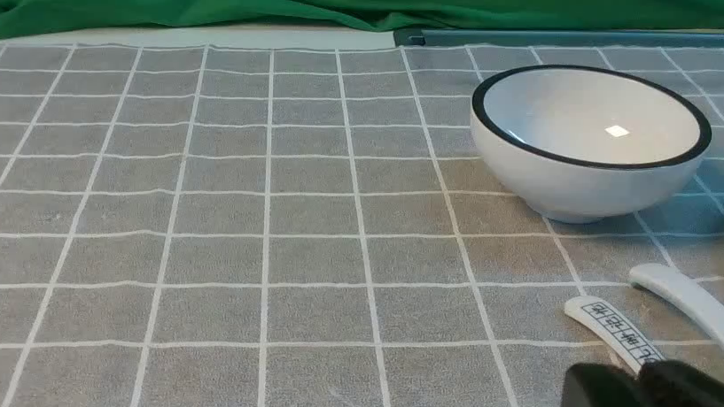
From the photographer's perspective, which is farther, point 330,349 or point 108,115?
point 108,115

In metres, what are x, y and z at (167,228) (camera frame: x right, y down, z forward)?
(-0.099, 0.013, 0.404)

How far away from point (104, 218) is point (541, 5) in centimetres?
40.0

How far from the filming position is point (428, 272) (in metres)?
0.382

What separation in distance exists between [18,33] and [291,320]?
0.391 m

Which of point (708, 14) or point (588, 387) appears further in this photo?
point (708, 14)

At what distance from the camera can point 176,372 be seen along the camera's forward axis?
319 millimetres

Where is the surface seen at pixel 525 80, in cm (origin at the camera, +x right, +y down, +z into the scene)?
(9.0, -6.8, 44.9)

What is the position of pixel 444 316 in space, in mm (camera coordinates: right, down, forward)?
(36, 50, 356)

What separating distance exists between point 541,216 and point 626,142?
0.061 m

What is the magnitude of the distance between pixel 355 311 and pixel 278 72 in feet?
0.863

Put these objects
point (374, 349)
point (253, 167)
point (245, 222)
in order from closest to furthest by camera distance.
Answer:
point (374, 349) → point (245, 222) → point (253, 167)

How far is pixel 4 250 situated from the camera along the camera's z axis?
0.382 meters

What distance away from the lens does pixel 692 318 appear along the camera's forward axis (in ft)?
1.193

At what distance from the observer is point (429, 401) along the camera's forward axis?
0.314m

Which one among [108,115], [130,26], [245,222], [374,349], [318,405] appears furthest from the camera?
[130,26]

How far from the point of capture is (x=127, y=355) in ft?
1.070

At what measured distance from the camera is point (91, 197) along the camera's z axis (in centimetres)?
42.4

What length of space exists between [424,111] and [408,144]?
48 millimetres

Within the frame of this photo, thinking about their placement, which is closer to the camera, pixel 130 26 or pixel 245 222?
pixel 245 222

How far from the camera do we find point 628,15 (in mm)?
654

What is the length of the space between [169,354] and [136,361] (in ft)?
0.045

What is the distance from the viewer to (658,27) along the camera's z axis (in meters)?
0.662
